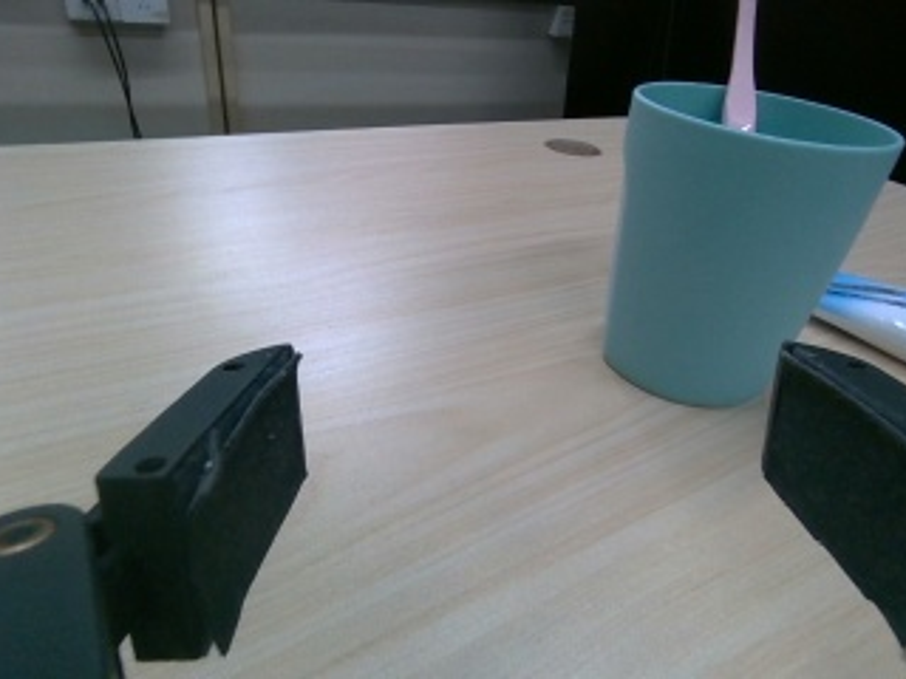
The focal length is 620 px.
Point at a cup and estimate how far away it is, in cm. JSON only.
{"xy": [743, 241], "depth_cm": 18.9}
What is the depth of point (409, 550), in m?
0.16
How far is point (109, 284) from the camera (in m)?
0.26
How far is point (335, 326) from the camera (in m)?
0.25
